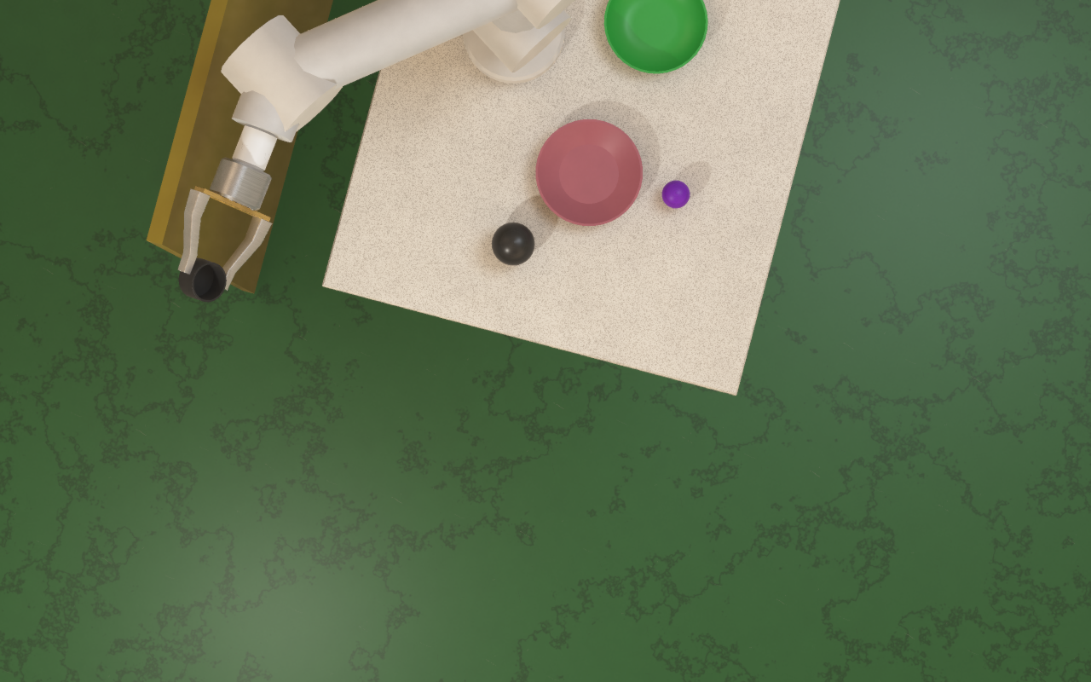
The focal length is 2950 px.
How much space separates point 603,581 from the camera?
15.631ft

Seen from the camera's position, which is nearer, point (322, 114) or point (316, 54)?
point (316, 54)

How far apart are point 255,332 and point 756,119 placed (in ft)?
3.908

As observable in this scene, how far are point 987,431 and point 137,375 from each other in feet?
4.519

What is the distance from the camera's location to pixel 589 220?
152.39 inches

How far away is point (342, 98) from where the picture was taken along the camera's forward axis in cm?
479.4

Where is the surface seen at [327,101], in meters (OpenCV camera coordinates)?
(-0.268, -0.294, 3.632)

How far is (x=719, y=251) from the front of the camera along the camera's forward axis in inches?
153.12

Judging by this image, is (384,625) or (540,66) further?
(384,625)

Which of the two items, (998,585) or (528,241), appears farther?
(998,585)

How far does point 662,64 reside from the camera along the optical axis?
3.884 meters

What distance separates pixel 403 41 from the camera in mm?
3542

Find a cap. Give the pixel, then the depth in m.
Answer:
(204, 280), 3.602 m

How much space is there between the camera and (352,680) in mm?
4759

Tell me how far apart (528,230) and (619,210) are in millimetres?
124

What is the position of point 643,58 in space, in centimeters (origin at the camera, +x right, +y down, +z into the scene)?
(13.0, -37.2, 389.0)

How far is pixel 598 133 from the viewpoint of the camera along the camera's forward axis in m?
3.882

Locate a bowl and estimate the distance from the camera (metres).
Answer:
(655, 32), 3.896 metres

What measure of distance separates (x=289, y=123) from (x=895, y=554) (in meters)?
1.607
